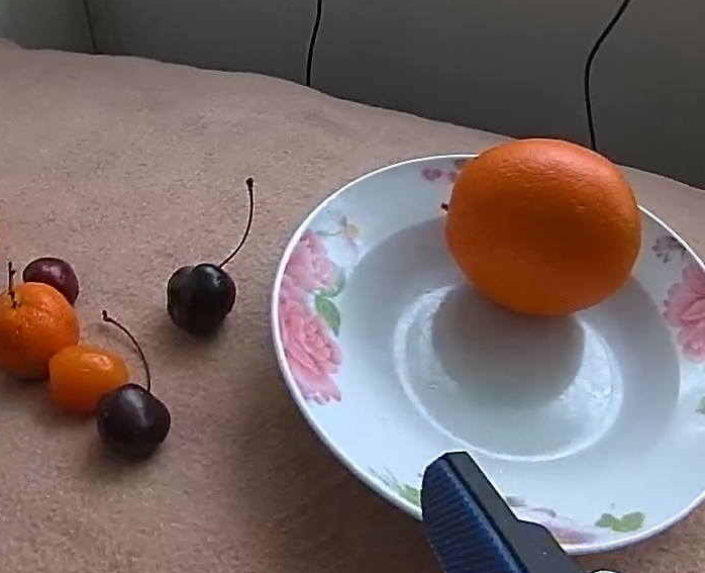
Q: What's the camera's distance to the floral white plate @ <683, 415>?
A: Its depth is about 19.5 cm.
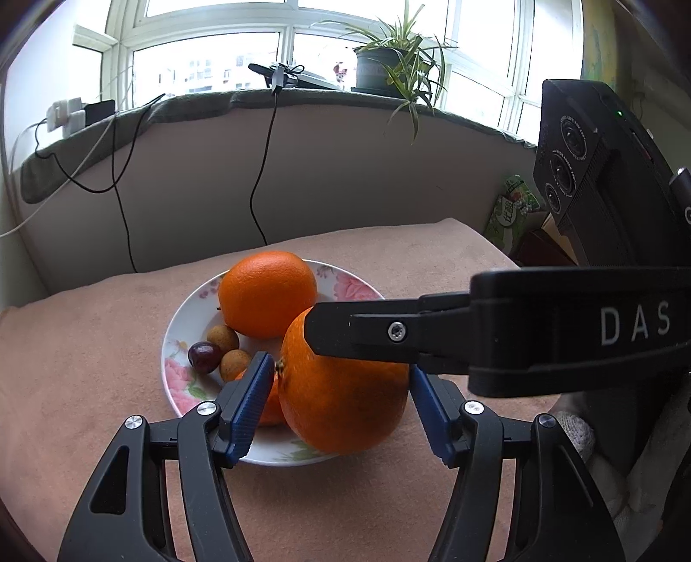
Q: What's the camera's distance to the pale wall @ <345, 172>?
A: Its depth is about 44.2 cm.
